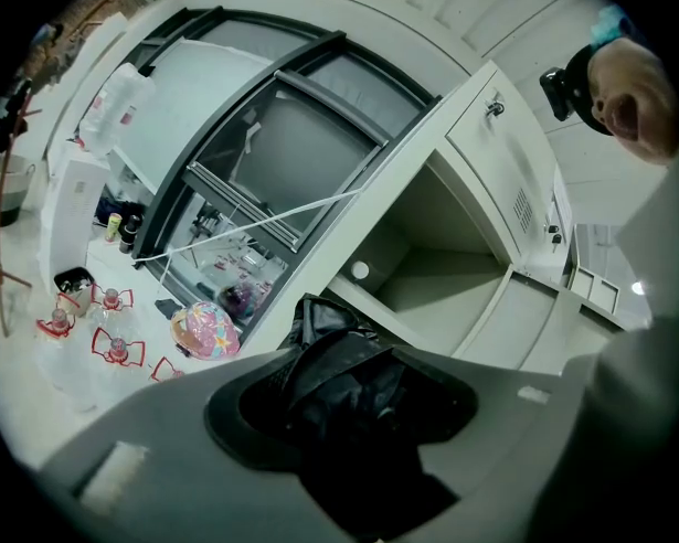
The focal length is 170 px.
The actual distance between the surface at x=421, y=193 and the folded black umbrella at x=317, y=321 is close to 327 millimeters.
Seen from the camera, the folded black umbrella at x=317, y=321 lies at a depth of 113 millimeters.
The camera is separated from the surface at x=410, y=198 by 347 millimeters.
